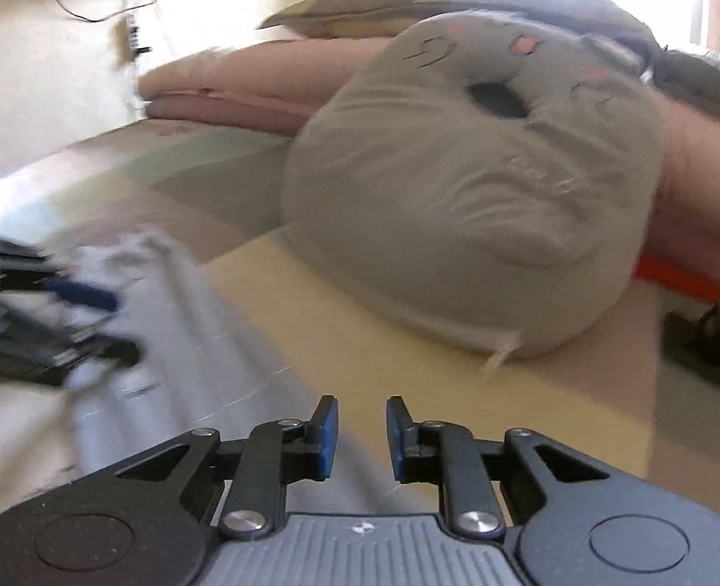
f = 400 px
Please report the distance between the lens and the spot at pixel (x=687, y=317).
0.280 metres

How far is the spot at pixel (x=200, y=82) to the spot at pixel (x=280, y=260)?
0.636 metres

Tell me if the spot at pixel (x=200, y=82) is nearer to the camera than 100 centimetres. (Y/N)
Y

